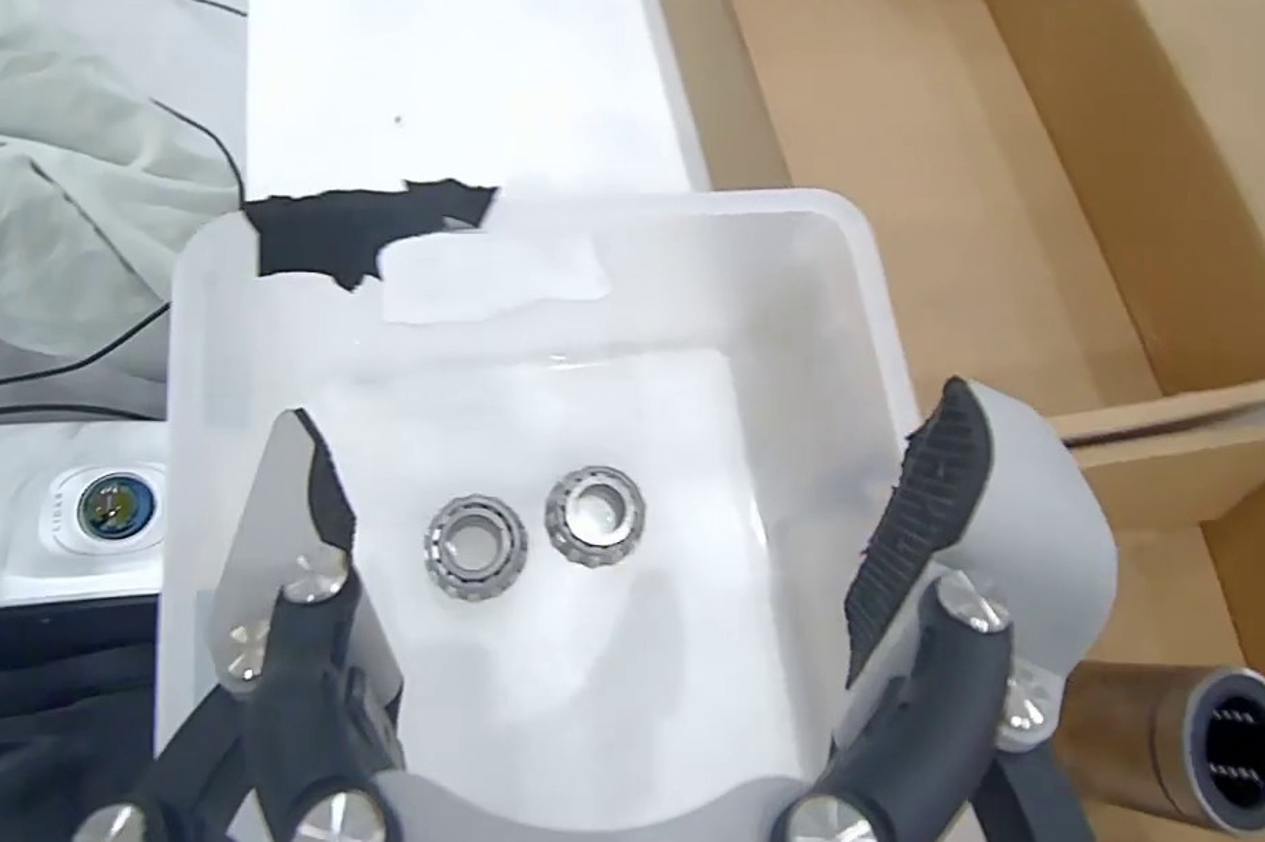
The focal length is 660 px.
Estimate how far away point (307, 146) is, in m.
0.299
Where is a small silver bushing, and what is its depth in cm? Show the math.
Pixel: (598, 504)
Edges: (594, 467), (594, 566)
Size in pixels = 566 − 467 = 99 px
Real size ≈ 3.7 cm
Depth = focal length × real size / size in pixels = 660 × 3.7 / 99 = 24.7 cm
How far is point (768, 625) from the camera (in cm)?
25.6
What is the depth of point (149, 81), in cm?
99.7
